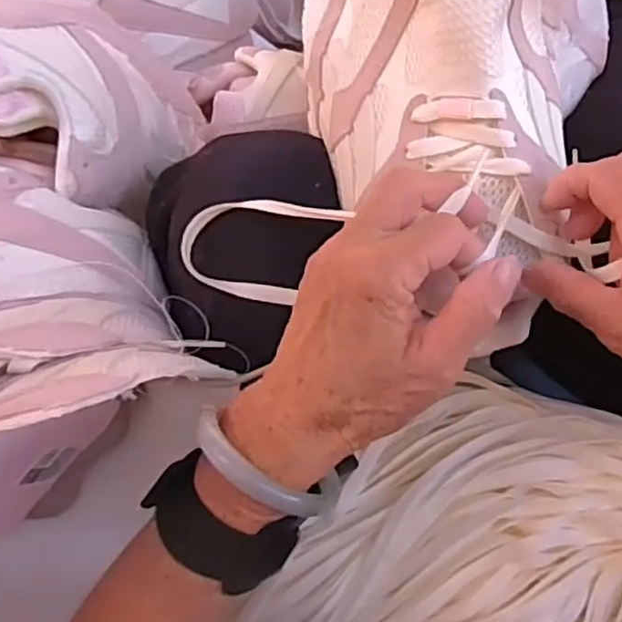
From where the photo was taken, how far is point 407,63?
314 millimetres

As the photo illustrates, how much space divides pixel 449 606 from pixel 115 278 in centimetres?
23.8

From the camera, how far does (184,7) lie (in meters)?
0.553

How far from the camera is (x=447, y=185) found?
0.283 meters

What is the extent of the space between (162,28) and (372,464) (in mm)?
388

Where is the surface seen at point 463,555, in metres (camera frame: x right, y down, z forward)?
(0.081, 0.125, 0.334)

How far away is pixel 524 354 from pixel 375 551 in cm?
15.0

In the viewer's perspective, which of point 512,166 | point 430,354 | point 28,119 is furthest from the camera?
point 28,119

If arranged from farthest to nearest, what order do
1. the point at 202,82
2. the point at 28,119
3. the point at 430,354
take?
the point at 202,82 → the point at 28,119 → the point at 430,354

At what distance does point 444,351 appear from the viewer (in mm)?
253

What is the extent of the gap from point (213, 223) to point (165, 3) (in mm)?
277

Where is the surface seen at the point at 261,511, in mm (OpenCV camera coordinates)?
(-15, 77, 272)

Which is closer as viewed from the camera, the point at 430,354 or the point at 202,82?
the point at 430,354

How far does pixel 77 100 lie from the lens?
1.223 feet

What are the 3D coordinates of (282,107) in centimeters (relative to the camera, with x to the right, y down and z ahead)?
(-1.4, -14.1, 47.0)

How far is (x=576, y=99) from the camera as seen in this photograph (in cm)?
38.3

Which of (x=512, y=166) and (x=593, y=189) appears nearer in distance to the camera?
(x=593, y=189)

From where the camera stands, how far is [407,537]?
1.129 ft

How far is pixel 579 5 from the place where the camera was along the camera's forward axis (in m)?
0.432

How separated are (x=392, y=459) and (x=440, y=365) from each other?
132mm

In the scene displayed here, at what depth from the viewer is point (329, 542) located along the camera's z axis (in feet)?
1.173

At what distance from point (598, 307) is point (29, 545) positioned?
0.307m
